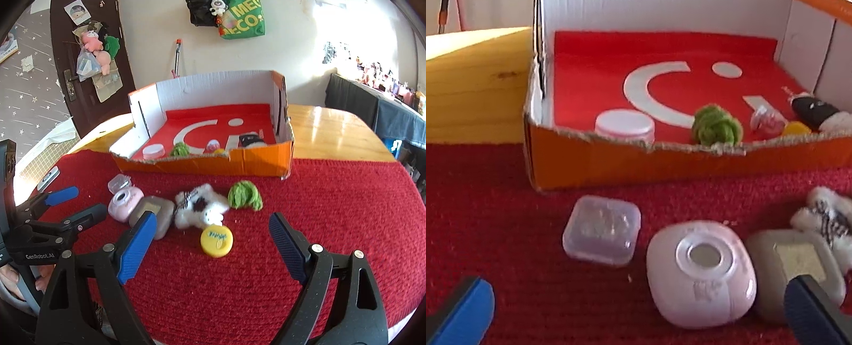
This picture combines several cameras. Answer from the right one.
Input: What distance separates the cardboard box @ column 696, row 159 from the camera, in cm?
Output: 18.8 cm
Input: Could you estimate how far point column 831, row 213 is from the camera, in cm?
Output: 18.5 cm
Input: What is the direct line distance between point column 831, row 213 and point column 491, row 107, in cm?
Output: 26.4 cm
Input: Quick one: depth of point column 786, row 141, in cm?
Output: 17.8 cm
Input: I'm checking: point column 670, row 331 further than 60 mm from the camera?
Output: yes
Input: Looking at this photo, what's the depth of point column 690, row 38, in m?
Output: 0.364 m
